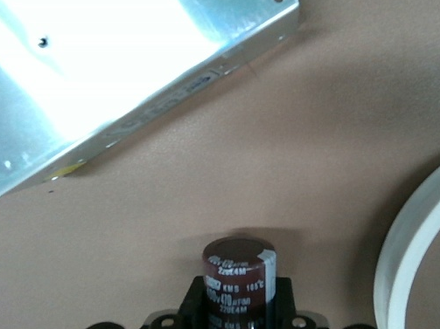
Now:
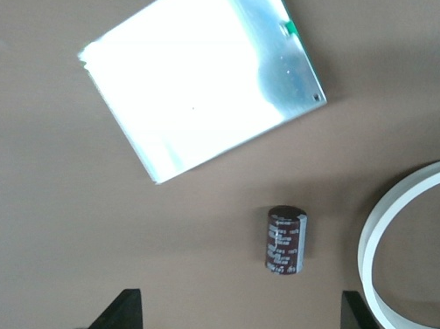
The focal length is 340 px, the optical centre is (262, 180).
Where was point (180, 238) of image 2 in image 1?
[76, 295]
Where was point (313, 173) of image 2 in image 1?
[288, 166]
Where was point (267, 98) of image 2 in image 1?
[179, 6]
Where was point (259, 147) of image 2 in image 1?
[192, 129]
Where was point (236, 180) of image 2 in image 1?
[159, 188]
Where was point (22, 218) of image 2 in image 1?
out of view
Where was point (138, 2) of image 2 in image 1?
out of view
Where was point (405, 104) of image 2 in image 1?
[437, 31]
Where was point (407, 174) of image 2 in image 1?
out of view
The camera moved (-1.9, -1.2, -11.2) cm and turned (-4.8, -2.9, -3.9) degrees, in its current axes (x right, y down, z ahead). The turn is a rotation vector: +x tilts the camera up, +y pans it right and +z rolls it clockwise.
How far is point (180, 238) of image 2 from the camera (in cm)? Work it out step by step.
Match in image 1: (76, 295)
Lens distortion: small
Without the rotation = (76, 295) rotated by (4.8, 2.9, 3.9) degrees = (96, 250)
Parallax in x = 96 - 180 = -84 px
Pixels from centre = 96 - 262 = -166 px
Depth = (focal length * move right - pixels from centre * move ahead) / parallax = (340 * (-1.9) - (-166) * (-11.2)) / (-84) = (-646 - 1859.2) / (-84) = -2505.2 / (-84) = 29.8 cm
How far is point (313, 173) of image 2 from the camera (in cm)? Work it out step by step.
Match in image 1: (288, 166)
Lens distortion: small
Without the rotation = (288, 166) rotated by (4.8, 2.9, 3.9) degrees = (308, 140)
Parallax in y = 140 - 173 = -33 px
Pixels from centre = 140 - 180 = -40 px
Depth = (focal length * move down - pixels from centre * move ahead) / parallax = (340 * (-1.2) - (-40) * (-11.2)) / (-33) = (-408 - 448) / (-33) = -856 / (-33) = 25.9 cm
